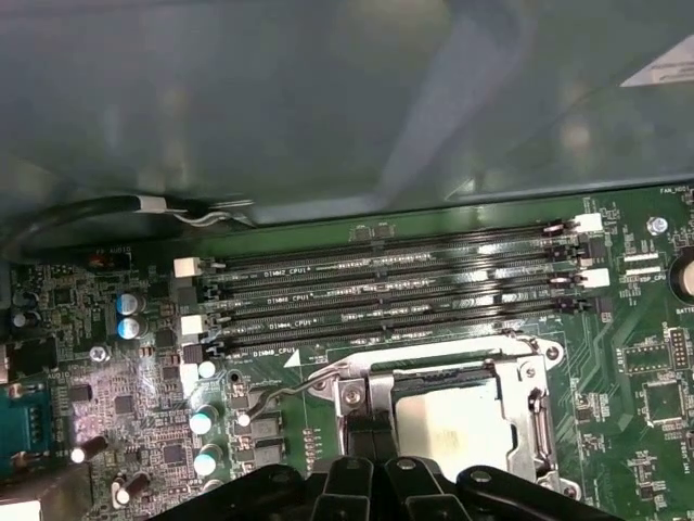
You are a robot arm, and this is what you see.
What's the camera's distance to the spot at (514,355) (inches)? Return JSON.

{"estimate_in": 6.7}

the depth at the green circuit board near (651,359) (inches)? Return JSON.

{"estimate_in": 6.9}

